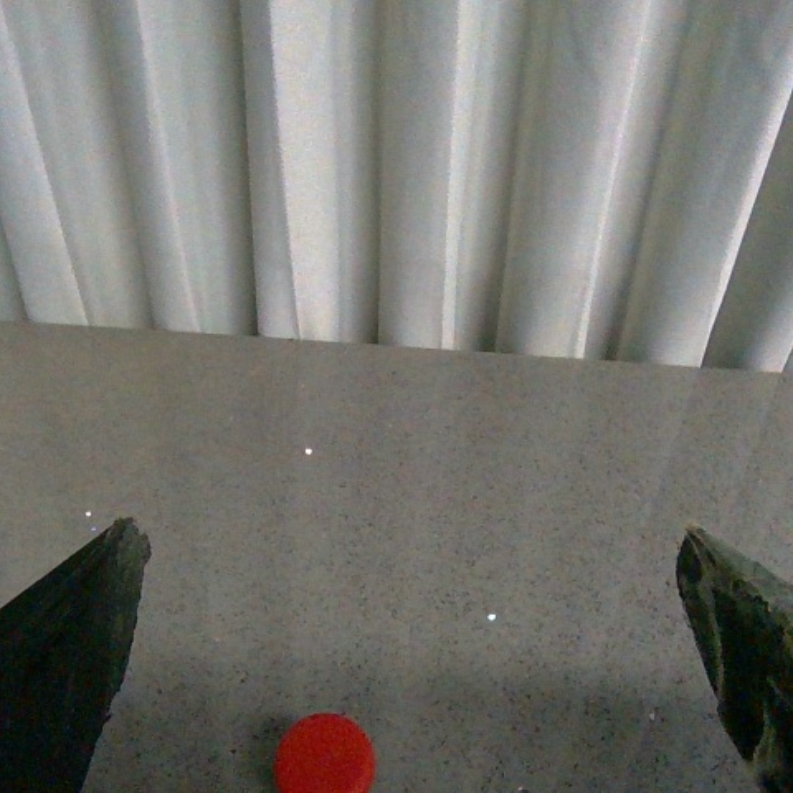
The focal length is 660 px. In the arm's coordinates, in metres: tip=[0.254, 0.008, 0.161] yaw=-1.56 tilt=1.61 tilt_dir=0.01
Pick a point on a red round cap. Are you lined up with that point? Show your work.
Red round cap: at (327, 752)
Where the gripper would land, going straight down: below the image
Gap right in the image ≈ -0.010 m
Gap up in the image ≈ 0.082 m
Image right, in the arm's axes = (cos(yaw), sin(yaw)) = (cos(-1.56), sin(-1.56)) = (0.011, -1.000)
Image up, in the arm's axes = (-sin(yaw), cos(yaw)) = (1.000, 0.011)
Move = gap right × image right + gap up × image up = -0.010 × (0.011, -1.000) + 0.082 × (1.000, 0.011) = (0.082, 0.011) m
Target = tip + move = (0.254, 0.008) + (0.082, 0.011) = (0.336, 0.019) m
Length of the move = √(0.082² + 0.011²) = 0.083 m
Lined up (within 0.02 m)? 0.083 ≥ 0.02, so no
